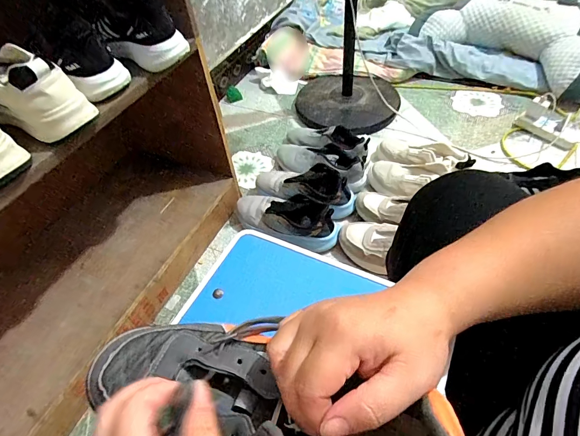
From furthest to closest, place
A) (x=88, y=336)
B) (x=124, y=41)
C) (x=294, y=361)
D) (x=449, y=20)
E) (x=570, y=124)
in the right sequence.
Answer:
1. (x=449, y=20)
2. (x=570, y=124)
3. (x=88, y=336)
4. (x=124, y=41)
5. (x=294, y=361)

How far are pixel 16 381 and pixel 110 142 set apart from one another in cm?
50.9

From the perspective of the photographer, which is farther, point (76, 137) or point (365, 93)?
point (365, 93)

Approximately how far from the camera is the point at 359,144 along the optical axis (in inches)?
39.51

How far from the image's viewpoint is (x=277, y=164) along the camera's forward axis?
3.623 ft

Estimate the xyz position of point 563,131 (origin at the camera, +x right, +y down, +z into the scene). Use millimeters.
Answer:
(797, -251, 1025)

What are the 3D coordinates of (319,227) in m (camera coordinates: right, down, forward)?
(0.071, 0.023, 0.846)

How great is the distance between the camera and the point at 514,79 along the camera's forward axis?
1.183m

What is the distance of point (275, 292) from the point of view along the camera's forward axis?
1.242 ft

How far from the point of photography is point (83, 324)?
675 mm

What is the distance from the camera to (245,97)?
1379 mm

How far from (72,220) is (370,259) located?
725mm

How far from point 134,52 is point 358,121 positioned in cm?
75.4

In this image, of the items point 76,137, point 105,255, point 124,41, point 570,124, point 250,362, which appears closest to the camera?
point 250,362

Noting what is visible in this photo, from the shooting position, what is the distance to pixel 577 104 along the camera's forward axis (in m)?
1.114

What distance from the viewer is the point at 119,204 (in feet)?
2.936

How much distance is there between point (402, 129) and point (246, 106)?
59.3 centimetres

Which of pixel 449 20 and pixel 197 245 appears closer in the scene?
pixel 197 245

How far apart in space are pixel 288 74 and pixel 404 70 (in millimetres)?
458

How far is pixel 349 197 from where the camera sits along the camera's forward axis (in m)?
0.926

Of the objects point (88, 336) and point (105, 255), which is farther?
point (105, 255)

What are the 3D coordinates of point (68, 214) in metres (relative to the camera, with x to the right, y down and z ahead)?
(-0.538, -0.009, 0.852)

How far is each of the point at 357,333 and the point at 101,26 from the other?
64.1 cm
